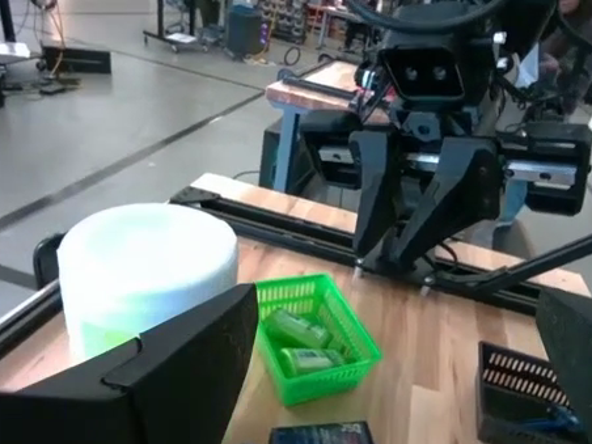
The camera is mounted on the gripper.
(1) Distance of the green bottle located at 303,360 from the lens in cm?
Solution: around 43.4 cm
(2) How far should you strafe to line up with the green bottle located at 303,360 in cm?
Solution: left 6.9 cm
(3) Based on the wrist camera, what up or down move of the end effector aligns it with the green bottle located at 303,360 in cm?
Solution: down 20.9 cm
